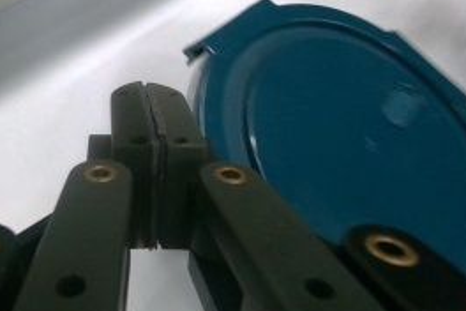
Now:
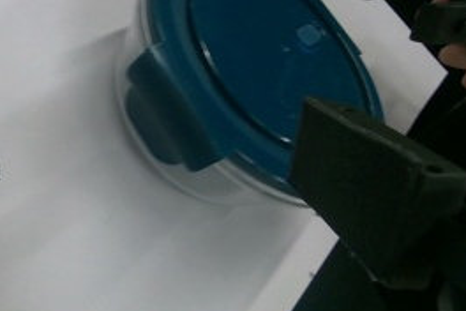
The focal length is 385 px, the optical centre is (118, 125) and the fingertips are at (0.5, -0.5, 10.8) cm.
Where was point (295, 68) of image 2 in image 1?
[387, 164]
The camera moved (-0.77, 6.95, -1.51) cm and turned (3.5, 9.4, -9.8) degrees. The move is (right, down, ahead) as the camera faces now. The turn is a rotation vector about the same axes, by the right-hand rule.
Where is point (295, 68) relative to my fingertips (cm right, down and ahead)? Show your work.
Match in image 1: (387, 164)
Lens distortion: small
Without the rotation = (387, 164) rotated by (-3.5, -9.4, 9.8) degrees = (293, 220)
Disparity in y = 220 − 68 = 152 px
Pixels from centre = 220 − 125 = 95 px
Depth = (focal length × move down − pixels from centre × move ahead) / disparity = (385 × 6.95 − 95 × (-1.51)) / 152 = (2675.75 − (-143.45)) / 152 = 2819.2 / 152 = 18.5 cm
Right of the camera = (x − centre x) × depth / focal length = (295 − 118) × 18.5 / 385 = 8.5 cm
Down from the camera = (y − centre y) × depth / focal length = (68 − 125) × 18.5 / 385 = -2.7 cm
From the fingertips = (right, down, depth) − fingertips = (8.5, -2.7, 18.5) − (0.5, -0.5, 10.8) = (8.0, -2.2, 7.7) cm
Between the fingers? no
